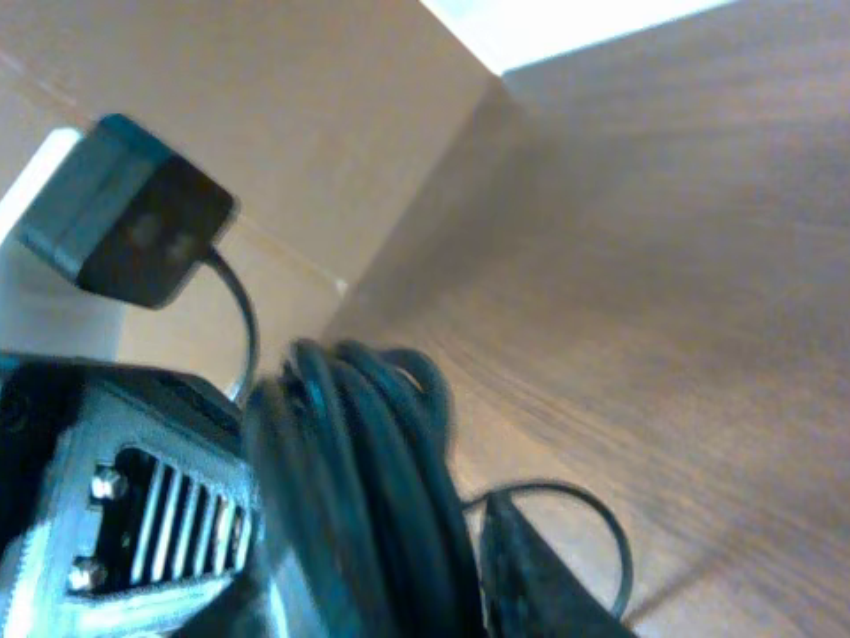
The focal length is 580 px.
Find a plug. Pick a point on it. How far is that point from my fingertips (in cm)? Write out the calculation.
Where the fingertips would meet: pixel (410, 527), depth ≈ 9.5 cm
Plug: pixel (126, 218), depth ≈ 14.8 cm
Ahead = object depth − fingertip depth = 14.8 − 9.5 = 5.3 cm
Right of the fingertips ≈ -7.3 cm
Down from the fingertips ≈ -6.0 cm
Distance = √(ahead² + right² + down²) = √(5.3² + (-7.3)² + (-6.0)²) = 10.8 cm
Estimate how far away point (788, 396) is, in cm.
29.1
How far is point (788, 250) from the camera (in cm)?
33.7
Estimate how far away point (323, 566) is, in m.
0.068
